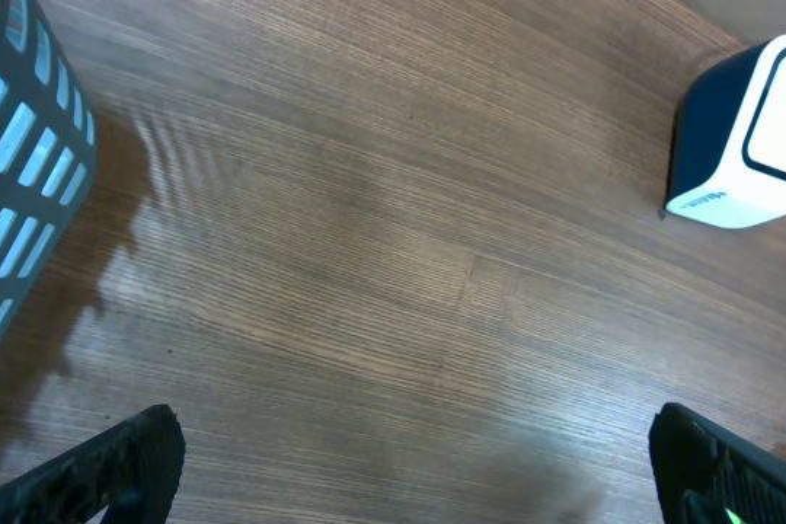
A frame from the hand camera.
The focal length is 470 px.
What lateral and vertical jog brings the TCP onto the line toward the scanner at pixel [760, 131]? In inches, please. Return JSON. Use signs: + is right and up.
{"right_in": 9.5, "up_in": 0.4}

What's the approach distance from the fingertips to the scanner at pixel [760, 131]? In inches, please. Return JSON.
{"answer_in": 10.5}

